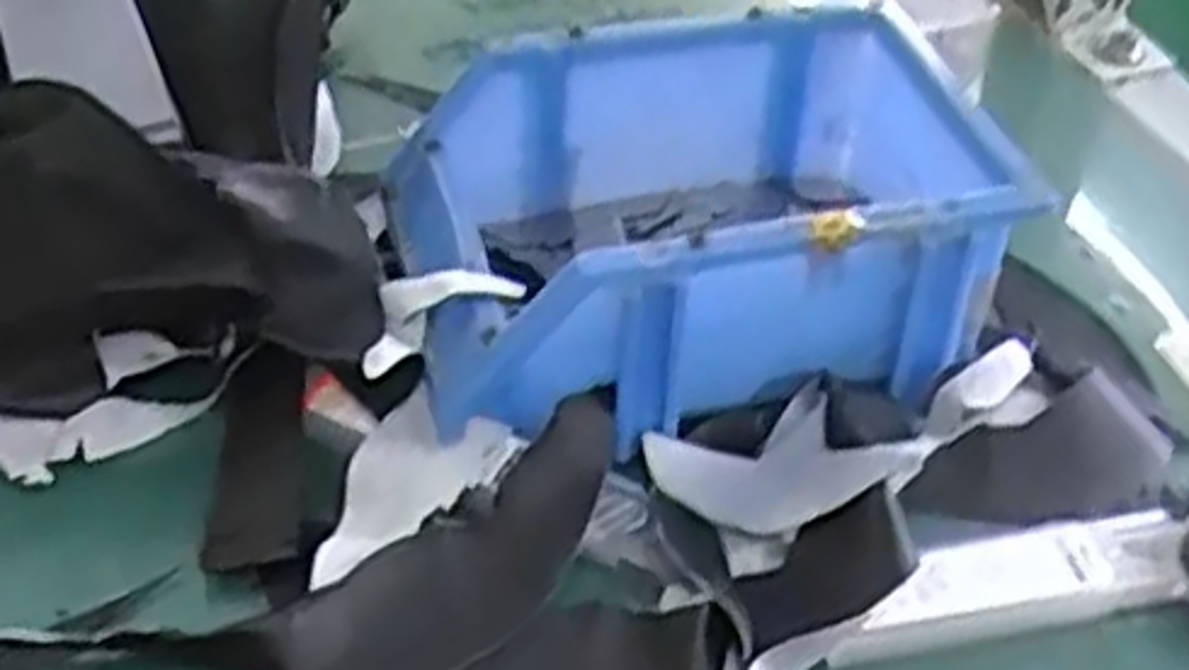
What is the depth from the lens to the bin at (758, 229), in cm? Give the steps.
Edges: (404, 268), (1022, 151)
Actual span parallel to the image plane ≈ 19.9 cm
Span in the image = √((1022 - 404)² + (268 - 151)²) = 629 px
Focal length ≈ 1410 px
Distance = focal length × actual span / span in the image = 1410 × 19.9 / 629 = 44.6 cm
